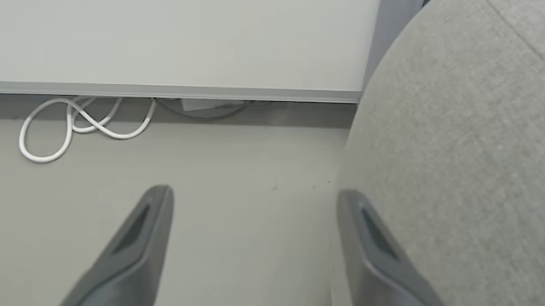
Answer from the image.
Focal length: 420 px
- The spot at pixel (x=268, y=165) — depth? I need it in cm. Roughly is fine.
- About 60 centimetres.
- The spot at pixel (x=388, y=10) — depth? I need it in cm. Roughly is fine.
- About 54 centimetres.
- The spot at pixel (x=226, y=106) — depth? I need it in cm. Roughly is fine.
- About 69 centimetres.
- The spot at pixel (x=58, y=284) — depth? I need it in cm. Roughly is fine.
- About 43 centimetres.
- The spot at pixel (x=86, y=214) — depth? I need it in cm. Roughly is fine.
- About 51 centimetres.
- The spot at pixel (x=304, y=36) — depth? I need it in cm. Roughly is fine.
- About 56 centimetres.
